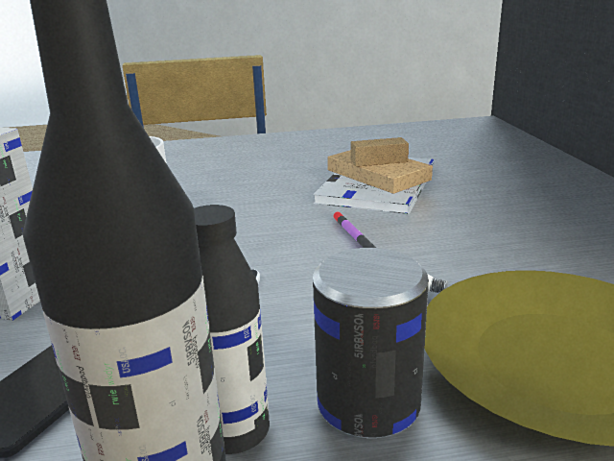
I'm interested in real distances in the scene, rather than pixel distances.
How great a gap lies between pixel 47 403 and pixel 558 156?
806 millimetres

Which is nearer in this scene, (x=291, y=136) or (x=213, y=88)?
(x=291, y=136)

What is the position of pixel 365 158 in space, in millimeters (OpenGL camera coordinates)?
(79, 98, -785)

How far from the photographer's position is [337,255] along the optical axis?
0.389m

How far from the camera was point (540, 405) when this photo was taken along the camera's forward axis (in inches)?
15.78

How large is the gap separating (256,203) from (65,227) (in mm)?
544

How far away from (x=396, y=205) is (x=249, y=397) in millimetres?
415

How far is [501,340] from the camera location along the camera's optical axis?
1.546ft

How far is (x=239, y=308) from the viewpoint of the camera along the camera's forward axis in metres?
0.336

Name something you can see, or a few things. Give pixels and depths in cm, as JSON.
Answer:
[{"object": "can", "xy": [369, 340], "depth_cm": 34.7}, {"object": "bottle", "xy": [233, 329], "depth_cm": 33.9}, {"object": "pen", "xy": [353, 230], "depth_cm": 66.1}, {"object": "box", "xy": [382, 173], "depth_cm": 76.1}]

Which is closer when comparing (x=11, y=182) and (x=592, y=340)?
(x=592, y=340)

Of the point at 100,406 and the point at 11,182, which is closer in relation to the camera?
the point at 100,406

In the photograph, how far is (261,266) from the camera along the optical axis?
2.005 ft

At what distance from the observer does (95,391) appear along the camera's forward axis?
264 mm

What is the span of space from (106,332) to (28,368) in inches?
9.96

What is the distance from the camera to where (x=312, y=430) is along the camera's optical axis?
393mm

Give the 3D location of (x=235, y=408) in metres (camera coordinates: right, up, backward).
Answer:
(-0.045, -0.112, -0.362)

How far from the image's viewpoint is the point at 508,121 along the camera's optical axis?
3.600 ft
